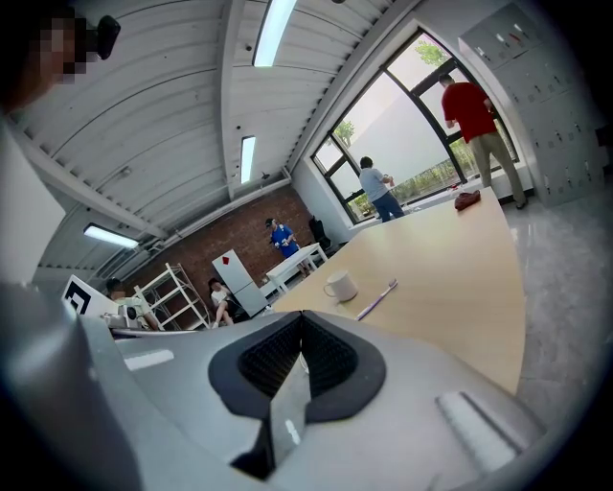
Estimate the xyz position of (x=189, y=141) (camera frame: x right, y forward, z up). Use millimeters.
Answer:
(-1460, 1307, 1262)

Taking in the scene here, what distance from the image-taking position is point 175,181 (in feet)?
5.64

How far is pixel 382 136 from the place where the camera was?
6.329 ft

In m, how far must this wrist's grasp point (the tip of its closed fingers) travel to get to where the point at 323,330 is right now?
0.04

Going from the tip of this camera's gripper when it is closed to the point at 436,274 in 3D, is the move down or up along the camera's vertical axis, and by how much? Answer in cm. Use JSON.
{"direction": "down", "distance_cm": 3.5}

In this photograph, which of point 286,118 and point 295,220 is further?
point 295,220

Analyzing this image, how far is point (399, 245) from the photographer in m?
0.58

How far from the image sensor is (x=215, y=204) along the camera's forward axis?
3.22 meters

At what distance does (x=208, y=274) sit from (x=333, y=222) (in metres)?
3.38

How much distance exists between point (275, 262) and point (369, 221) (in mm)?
2484

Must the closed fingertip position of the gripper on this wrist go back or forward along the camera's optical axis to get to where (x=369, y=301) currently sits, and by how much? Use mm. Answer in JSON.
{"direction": "forward", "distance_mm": 290}

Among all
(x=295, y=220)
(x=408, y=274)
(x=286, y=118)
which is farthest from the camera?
(x=295, y=220)

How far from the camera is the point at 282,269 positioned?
5.899 ft

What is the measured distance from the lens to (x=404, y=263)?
44.8 centimetres

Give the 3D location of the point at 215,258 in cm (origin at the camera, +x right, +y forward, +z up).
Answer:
(-216.0, 313.6, -40.3)

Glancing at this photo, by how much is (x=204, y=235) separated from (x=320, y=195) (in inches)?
119.70

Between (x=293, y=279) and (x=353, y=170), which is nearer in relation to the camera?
(x=353, y=170)

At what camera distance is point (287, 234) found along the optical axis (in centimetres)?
307.3

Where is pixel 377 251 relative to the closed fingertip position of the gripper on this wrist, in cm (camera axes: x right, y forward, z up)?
(36.5, 56.1, 0.3)

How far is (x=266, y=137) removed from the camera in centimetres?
220.7

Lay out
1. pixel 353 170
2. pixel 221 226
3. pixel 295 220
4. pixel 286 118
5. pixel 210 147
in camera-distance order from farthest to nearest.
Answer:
pixel 295 220 > pixel 221 226 > pixel 353 170 > pixel 286 118 > pixel 210 147

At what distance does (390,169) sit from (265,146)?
2.34 meters

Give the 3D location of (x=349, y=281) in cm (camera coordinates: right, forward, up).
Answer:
(14.9, 46.7, -13.4)

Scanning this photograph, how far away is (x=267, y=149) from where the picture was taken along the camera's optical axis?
256.0 cm

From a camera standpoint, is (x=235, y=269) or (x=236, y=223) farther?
(x=236, y=223)

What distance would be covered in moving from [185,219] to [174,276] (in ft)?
4.52

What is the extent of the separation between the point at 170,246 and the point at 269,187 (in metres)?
2.87
